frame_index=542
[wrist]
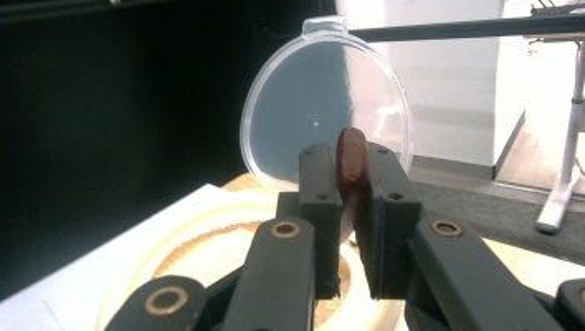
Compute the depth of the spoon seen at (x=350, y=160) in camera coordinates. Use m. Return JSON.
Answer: {"answer_m": 0.09}
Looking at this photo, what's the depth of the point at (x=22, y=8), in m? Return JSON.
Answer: {"answer_m": 0.95}
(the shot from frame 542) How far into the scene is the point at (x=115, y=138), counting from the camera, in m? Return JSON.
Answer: {"answer_m": 1.25}
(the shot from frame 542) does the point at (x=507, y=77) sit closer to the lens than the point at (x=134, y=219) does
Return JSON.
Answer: {"answer": false}
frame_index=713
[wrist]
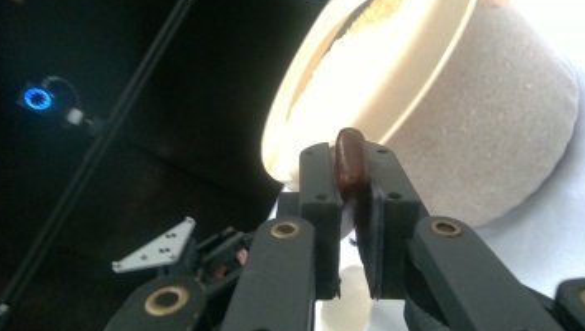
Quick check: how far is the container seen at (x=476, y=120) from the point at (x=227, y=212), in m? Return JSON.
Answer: {"answer_m": 1.24}
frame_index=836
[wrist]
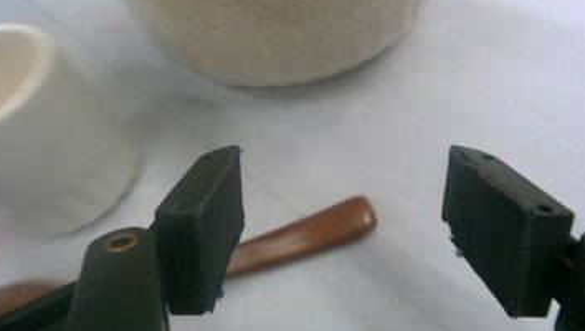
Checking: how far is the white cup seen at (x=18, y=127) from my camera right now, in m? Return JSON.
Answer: {"answer_m": 0.12}
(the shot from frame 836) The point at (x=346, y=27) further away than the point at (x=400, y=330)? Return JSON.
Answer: {"answer": true}
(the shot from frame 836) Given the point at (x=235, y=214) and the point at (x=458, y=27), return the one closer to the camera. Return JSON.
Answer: {"answer": "point at (x=235, y=214)"}
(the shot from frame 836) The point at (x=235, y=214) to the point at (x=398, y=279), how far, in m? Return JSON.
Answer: {"answer_m": 0.07}
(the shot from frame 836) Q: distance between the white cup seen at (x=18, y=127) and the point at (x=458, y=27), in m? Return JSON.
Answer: {"answer_m": 0.21}
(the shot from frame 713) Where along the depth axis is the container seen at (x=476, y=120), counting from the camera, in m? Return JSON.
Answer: {"answer_m": 0.18}
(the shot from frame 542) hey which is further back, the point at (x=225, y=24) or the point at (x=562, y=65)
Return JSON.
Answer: {"answer": "point at (x=562, y=65)"}
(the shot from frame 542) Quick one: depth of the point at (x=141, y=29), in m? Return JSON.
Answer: {"answer_m": 1.21}
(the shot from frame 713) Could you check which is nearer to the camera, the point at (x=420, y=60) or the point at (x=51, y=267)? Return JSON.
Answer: {"answer": "point at (x=420, y=60)"}
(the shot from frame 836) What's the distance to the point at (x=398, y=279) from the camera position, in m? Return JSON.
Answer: {"answer_m": 0.14}
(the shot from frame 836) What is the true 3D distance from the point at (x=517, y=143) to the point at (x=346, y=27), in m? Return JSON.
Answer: {"answer_m": 0.09}
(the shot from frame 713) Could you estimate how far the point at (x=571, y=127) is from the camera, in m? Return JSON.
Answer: {"answer_m": 0.20}
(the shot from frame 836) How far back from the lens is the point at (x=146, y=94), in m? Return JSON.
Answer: {"answer_m": 0.21}
